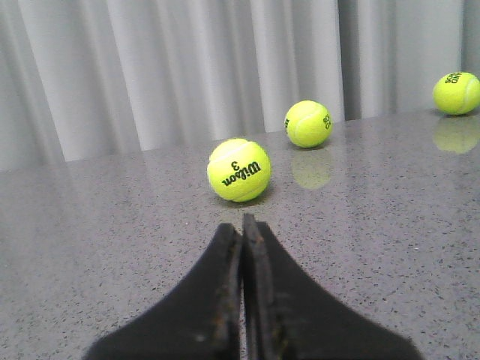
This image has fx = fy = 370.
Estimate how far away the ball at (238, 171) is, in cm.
38.2
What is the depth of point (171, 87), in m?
0.661
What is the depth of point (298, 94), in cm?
67.8
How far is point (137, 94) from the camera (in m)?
0.639
